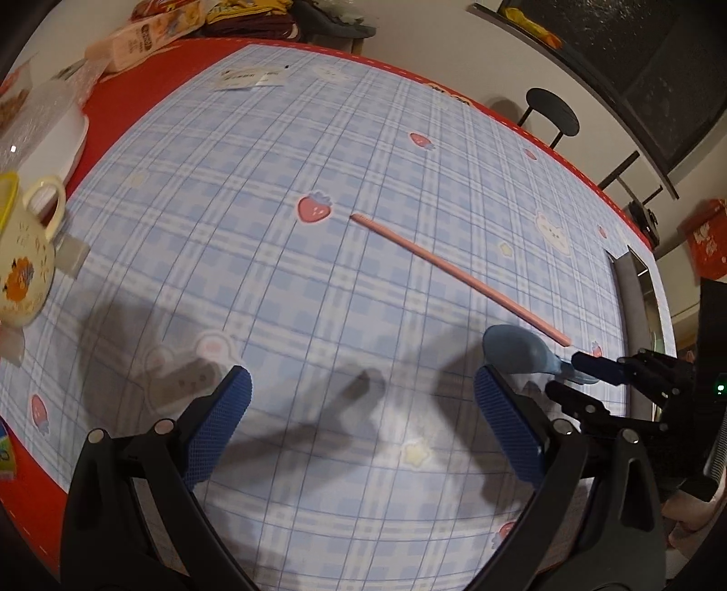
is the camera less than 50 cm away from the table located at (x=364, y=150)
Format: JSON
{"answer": true}
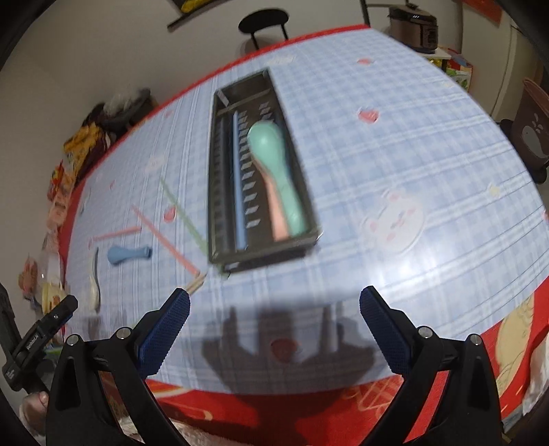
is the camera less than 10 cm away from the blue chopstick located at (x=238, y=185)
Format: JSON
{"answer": false}
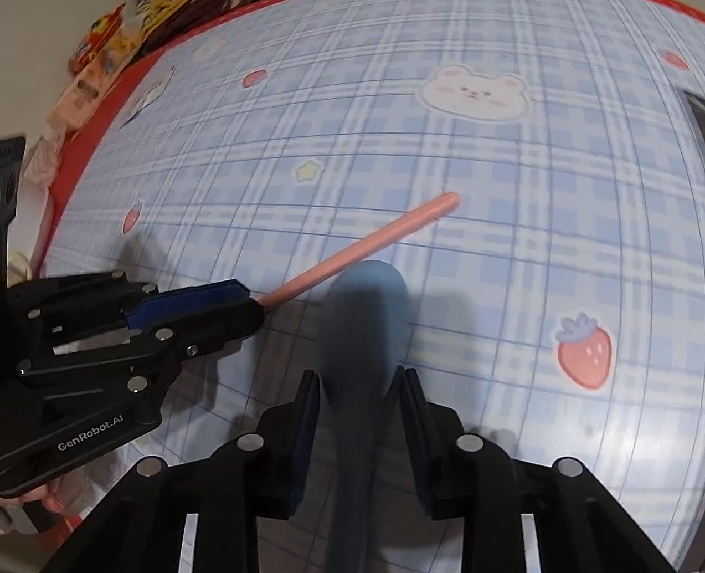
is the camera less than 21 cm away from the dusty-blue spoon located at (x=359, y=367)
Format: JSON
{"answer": true}
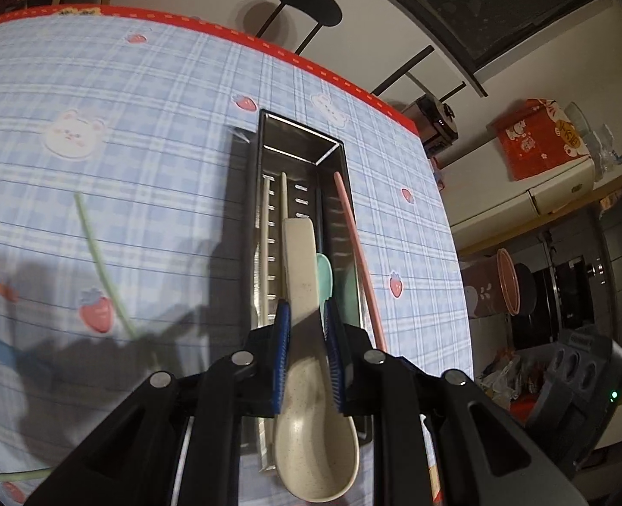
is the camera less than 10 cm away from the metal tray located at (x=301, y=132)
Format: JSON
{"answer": false}
